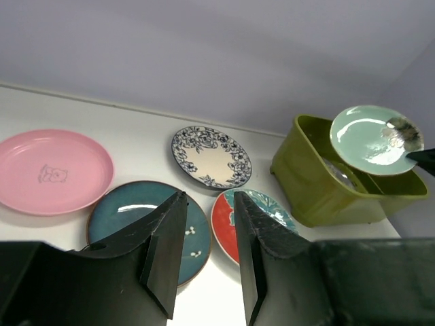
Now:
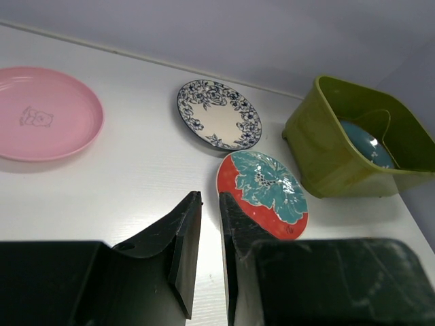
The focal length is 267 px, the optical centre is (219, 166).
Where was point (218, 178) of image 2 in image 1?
[213, 215]
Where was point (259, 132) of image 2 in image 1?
[249, 171]
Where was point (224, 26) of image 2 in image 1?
[210, 79]
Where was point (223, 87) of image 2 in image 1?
[213, 132]
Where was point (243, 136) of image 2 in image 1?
[235, 175]
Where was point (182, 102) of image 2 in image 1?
[176, 147]
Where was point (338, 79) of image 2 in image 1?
[315, 118]
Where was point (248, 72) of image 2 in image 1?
[235, 116]
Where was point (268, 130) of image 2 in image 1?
[257, 168]
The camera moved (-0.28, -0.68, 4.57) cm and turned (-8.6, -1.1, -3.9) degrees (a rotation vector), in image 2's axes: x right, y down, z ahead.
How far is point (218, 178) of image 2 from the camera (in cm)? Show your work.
Match in image 1: (213, 215)
Lens distortion: small
Without the rotation = (213, 215) rotated by (8.6, 1.1, 3.9) degrees = (216, 174)
Disparity in y = 174 - 178 = -4 px, too small to triangulate
Estimated depth ≈ 51.3 cm
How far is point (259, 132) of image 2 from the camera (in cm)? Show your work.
Match in image 1: (249, 171)
Lens distortion: small
Without the rotation = (249, 171) rotated by (8.6, 1.1, 3.9) degrees = (255, 133)
Disparity in x = 255 - 259 = -4 px, too small to triangulate
Estimated depth ≈ 64.2 cm
